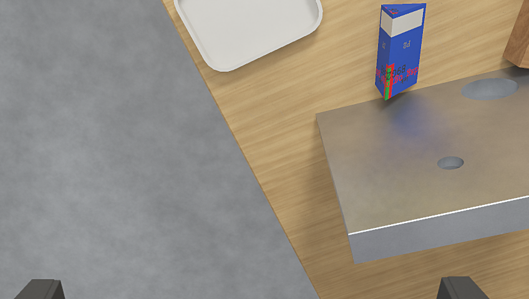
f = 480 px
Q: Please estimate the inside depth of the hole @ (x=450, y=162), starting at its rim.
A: Roughly 0.8 centimetres
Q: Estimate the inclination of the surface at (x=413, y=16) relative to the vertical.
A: Roughly 44°
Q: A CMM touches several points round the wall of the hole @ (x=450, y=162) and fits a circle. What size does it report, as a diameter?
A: Roughly 1.6 centimetres
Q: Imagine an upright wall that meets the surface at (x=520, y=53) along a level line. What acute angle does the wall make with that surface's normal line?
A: Roughly 90°
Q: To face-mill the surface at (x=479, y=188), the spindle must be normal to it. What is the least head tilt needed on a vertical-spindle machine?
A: Roughly 90°
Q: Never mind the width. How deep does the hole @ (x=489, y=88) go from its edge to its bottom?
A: Roughly 1.6 centimetres
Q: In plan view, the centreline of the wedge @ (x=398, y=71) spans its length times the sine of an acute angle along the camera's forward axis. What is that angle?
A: Roughly 88°
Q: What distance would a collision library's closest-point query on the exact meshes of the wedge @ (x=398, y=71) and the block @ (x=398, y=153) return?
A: Roughly 0.6 centimetres
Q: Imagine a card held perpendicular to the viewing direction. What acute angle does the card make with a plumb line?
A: Roughly 63°
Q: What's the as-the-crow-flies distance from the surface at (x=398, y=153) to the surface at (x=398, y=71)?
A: Roughly 8.5 centimetres
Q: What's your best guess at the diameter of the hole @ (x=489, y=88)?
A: Roughly 4.3 centimetres
